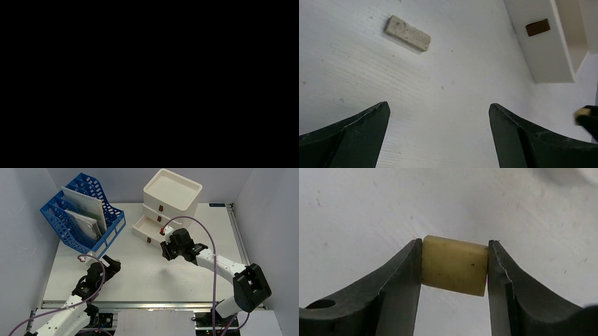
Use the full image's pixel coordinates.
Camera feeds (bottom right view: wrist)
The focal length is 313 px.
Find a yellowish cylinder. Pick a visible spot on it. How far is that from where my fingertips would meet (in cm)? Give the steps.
Where the fingertips would meet: pixel (455, 247), depth: about 14.9 cm
Yellowish cylinder: pixel (455, 265), depth: about 13.1 cm
Forward = object depth - fingertip depth = 13.1 - 14.9 = -1.8 cm
Right of the fingertips: about 0.1 cm
Down from the fingertips: about 0.6 cm
Total distance = sqrt(forward^2 + right^2 + down^2) = sqrt((-1.8)^2 + 0.1^2 + 0.6^2) = 1.9 cm
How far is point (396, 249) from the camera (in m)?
0.242
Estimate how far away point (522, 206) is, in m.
0.233
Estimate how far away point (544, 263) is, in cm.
23.5
